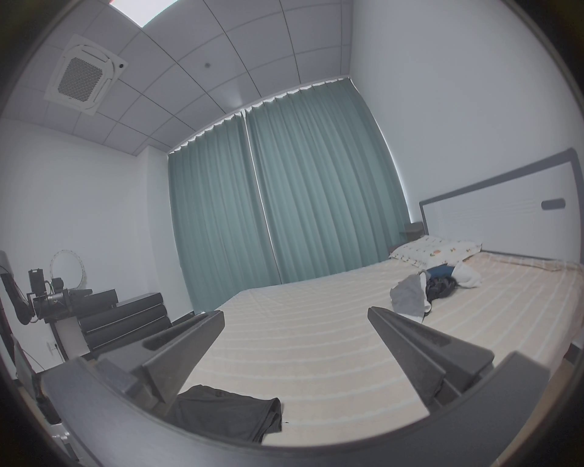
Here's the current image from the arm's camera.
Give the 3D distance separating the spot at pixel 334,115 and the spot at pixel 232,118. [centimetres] approx 151.3cm
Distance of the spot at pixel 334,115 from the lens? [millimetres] Depth: 1718mm.
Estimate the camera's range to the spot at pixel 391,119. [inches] Around 50.9in.
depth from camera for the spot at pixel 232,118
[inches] Around 78.7in.
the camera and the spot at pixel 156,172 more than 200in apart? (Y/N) N
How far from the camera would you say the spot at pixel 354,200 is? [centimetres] Approximately 172.6cm.
